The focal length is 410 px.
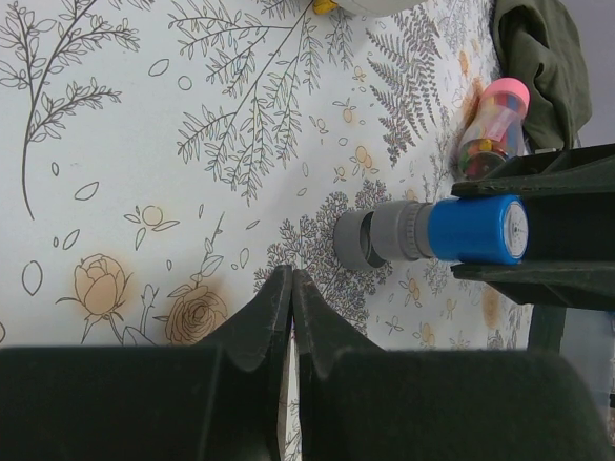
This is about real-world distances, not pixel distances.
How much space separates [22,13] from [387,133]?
205 millimetres

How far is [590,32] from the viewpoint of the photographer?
64.1cm

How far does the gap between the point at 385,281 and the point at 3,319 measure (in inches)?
7.70

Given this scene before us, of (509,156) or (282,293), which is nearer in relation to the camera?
(282,293)

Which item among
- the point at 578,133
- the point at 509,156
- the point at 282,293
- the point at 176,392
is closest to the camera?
the point at 176,392

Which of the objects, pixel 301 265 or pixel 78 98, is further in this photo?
pixel 301 265

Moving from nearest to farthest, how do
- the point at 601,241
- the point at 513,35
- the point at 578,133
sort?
the point at 601,241, the point at 513,35, the point at 578,133

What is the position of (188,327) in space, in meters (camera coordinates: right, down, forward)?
(-0.045, 0.036, 0.153)

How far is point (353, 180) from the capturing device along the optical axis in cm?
23.9

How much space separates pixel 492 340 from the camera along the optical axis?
379 millimetres

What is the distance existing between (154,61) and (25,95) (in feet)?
0.156

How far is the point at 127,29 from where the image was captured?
0.474 feet

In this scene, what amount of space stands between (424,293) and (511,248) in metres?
0.139

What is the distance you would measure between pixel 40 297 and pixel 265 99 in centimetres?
12.5

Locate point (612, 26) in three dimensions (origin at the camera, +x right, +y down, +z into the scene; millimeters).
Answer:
(459, -307, 625)

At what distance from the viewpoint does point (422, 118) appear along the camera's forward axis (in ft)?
1.018

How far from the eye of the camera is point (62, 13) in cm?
12.8

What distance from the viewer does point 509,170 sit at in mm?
204

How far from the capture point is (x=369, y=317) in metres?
0.239

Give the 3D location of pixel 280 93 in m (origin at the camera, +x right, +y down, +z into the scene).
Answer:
(-0.013, -0.067, 0.200)

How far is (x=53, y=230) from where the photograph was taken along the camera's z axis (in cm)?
12.2

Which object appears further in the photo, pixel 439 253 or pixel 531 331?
pixel 531 331
